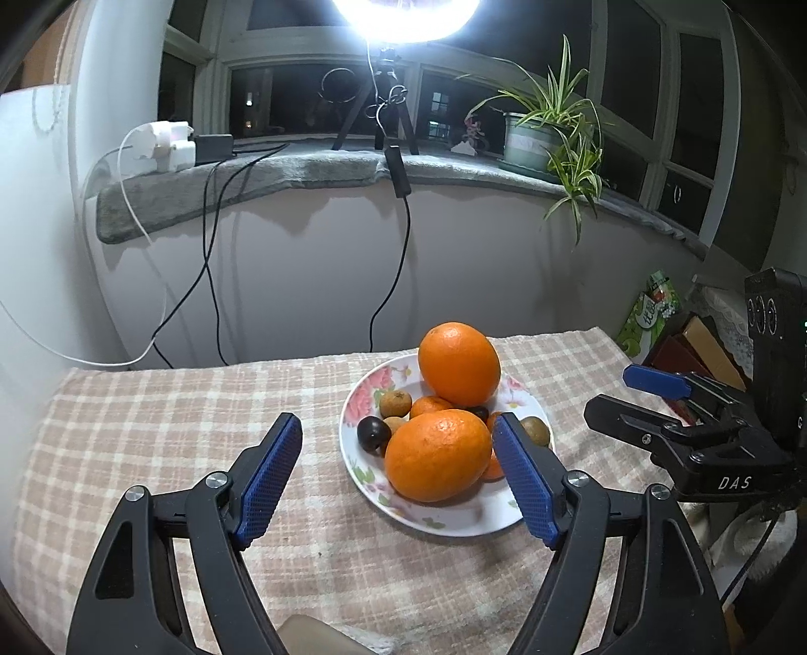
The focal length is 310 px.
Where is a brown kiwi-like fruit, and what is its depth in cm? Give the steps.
Location: (396, 403)
Edge pixels: (379, 405), (412, 403)
Span in pixels = sqrt((412 - 379)^2 + (405 - 403)^2) = 33 px
Real span ≈ 2.7 cm
Depth = focal length * real span / span in pixels = 310 * 2.7 / 33 = 25.4 cm
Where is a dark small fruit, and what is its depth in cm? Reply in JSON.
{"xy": [373, 433], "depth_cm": 21.6}
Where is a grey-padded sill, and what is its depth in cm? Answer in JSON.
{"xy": [164, 198], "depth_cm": 29.4}
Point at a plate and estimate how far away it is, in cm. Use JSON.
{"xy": [485, 508], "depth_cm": 19.5}
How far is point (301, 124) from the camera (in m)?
0.907
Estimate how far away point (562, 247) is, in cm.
51.4
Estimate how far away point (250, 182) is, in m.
0.325
